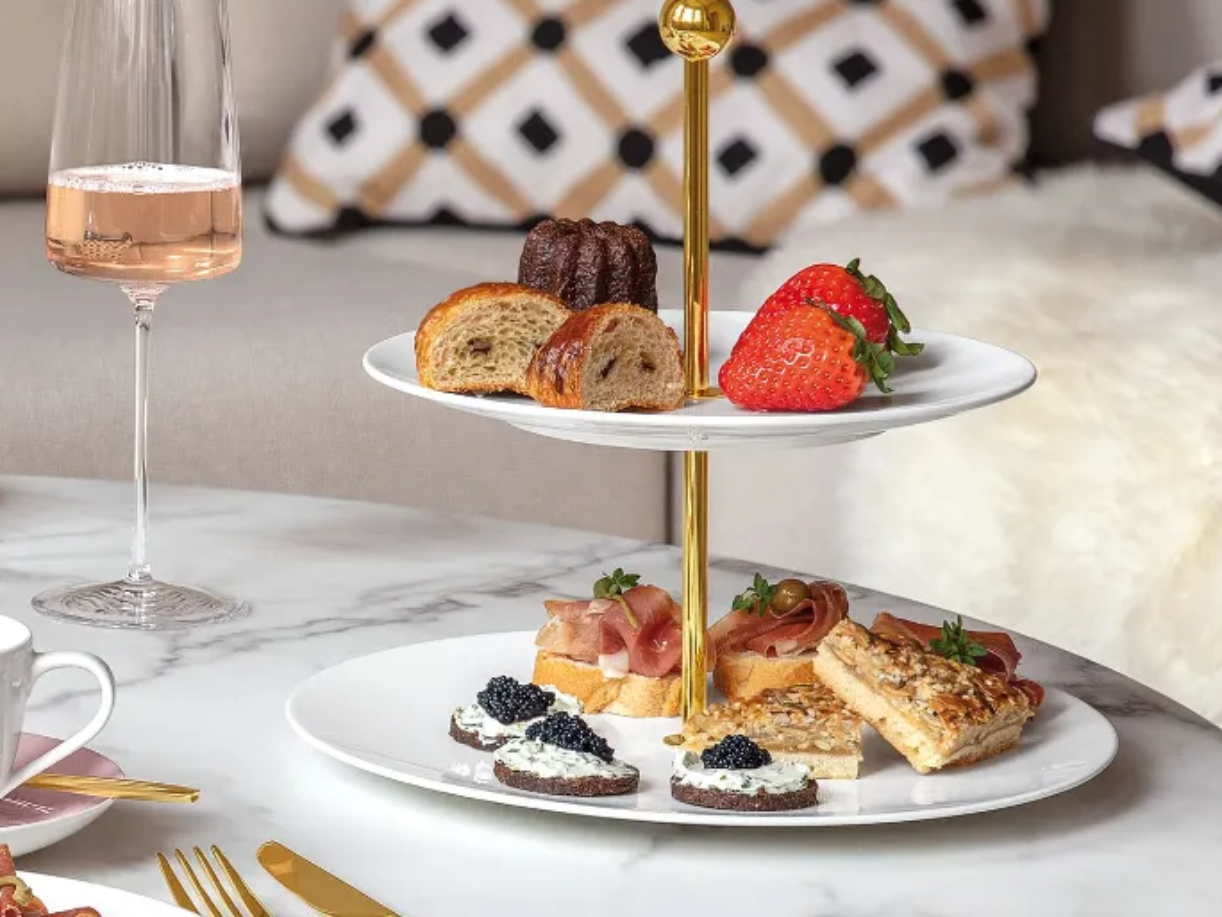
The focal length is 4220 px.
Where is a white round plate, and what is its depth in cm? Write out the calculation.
Position in the image: (451, 673)
Endpoints: (284, 712), (1113, 758)
Apparent span = sqrt((1113 - 284)^2 + (758 - 712)^2) = 830 px
Physical span ≈ 26.7 cm
Distance = focal length * physical span / apparent span = 4220 * 26.7 / 830 = 135.8 cm
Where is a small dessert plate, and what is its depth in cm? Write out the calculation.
Position in the image: (740, 426)
Endpoints: (363, 369), (1031, 381)
Apparent span = sqrt((1031 - 363)^2 + (381 - 369)^2) = 668 px
Physical span ≈ 20.9 cm
Distance = focal length * physical span / apparent span = 4220 * 20.9 / 668 = 132.0 cm
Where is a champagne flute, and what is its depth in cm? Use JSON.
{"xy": [142, 174], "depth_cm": 156.0}
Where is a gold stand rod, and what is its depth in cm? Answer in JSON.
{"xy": [694, 49], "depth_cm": 138.5}
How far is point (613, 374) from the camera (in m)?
1.333
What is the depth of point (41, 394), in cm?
232.3
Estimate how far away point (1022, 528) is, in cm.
214.7
